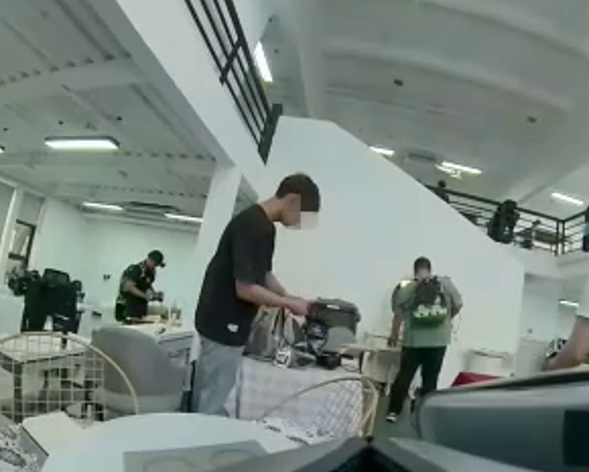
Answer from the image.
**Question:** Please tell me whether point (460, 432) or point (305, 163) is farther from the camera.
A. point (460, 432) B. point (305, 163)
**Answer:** B.

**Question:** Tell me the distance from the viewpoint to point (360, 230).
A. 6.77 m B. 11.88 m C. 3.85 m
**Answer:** C.

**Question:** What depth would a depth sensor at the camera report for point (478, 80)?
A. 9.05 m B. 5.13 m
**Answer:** B.

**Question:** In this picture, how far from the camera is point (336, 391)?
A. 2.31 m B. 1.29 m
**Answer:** B.

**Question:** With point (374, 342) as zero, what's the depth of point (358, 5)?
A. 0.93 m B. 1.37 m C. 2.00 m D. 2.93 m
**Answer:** B.

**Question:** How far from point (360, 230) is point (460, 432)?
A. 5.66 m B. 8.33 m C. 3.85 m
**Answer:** C.

